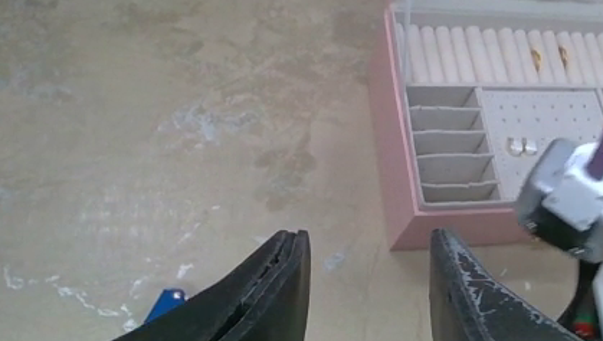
The open pink box at pixel (472, 225) lies at roughly 43.6 centimeters from the camera.
Straight-line distance, the open pink box at pixel (472, 225) to point (71, 79): 33.0 centimeters.
Point (71, 79) has a depth from the camera of 51.4 centimeters.
From the viewpoint of this photo, point (78, 298) is 44.6 centimeters away.
Going straight from point (78, 298) to point (20, 55) covers 20.3 centimeters.
The estimated depth of point (20, 55) from the camera is 51.8 centimeters.
From the viewpoint of this photo, point (38, 199) is 47.2 centimeters away.
The distance between the lens and point (144, 301) is 44.8 centimeters.
